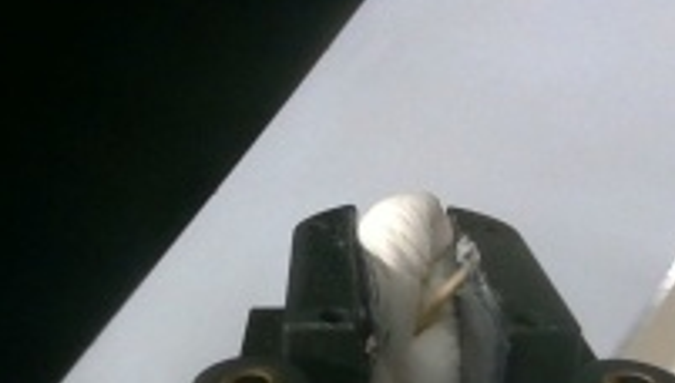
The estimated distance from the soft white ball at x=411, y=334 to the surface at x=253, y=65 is 75.8 cm.
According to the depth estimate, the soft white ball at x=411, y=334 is 9.3 cm from the camera.
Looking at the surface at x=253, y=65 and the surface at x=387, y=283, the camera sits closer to the surface at x=387, y=283.
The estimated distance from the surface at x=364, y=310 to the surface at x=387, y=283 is 1.2 cm.
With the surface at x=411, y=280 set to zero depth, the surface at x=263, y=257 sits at 31.1 cm.
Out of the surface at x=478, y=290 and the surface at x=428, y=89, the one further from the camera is the surface at x=428, y=89.
